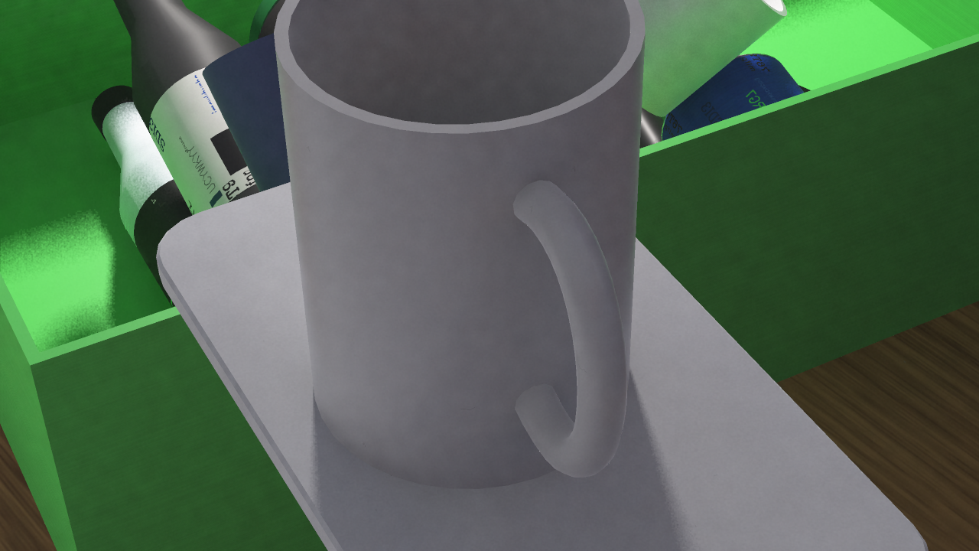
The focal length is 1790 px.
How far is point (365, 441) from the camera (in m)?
0.41
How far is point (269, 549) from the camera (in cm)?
77.2
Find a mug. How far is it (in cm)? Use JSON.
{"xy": [465, 228], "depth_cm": 36.1}
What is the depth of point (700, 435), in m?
0.42
